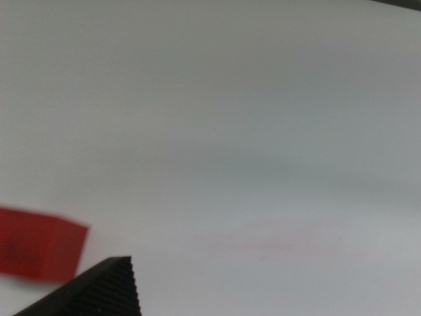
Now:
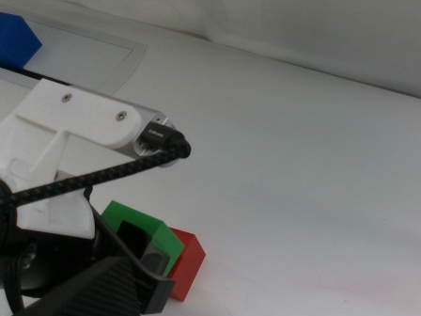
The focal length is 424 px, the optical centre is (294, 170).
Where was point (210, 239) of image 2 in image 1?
[94, 205]
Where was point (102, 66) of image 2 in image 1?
out of view
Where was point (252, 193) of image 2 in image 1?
[139, 140]
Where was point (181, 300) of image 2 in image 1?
hidden
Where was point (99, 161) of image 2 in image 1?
out of view
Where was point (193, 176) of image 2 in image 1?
[60, 126]
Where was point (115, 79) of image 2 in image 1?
out of view
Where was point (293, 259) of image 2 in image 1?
[198, 216]
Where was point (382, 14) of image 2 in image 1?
out of view
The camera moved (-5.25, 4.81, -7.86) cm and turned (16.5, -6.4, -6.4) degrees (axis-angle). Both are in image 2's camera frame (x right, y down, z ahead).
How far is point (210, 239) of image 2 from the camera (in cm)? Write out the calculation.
Match in image 1: (94, 205)
Lens distortion: small
Without the rotation = (94, 205) rotated by (-16.5, 6.4, 6.4) degrees = (130, 309)
Parallax in x = 130 − 210 = -80 px
Pixels from centre = 130 − 294 = -164 px
Depth = (focal length × move right − pixels from centre × move ahead) / parallax = (424 × (-5.25) − (-164) × (-7.86)) / (-80) = (-2226 − 1289.04) / (-80) = -3515.04 / (-80) = 43.9 cm
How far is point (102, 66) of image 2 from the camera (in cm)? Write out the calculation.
Match in image 1: out of view, so can't triangulate
Depth by eye ≈ 59.0 cm
